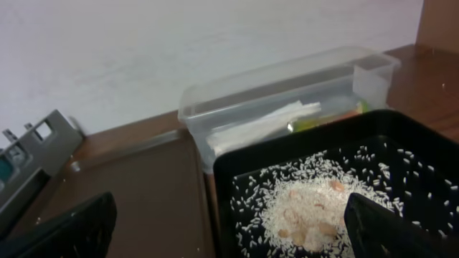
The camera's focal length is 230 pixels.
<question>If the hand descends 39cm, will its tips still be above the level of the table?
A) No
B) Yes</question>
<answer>A</answer>
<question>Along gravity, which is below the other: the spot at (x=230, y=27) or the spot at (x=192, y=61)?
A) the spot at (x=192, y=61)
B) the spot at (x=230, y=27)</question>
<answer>A</answer>
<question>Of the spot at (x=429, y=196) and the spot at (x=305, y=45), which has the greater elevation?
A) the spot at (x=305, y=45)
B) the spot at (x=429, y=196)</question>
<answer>A</answer>
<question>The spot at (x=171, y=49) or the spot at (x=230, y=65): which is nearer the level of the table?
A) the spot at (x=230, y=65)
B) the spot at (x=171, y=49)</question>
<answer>A</answer>
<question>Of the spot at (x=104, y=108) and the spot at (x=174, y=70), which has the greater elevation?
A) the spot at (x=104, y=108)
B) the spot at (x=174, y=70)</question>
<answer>B</answer>
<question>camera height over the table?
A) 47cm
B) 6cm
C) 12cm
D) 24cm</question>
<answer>D</answer>
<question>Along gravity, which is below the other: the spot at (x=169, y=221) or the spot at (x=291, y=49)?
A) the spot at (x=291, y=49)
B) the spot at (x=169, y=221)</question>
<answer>B</answer>
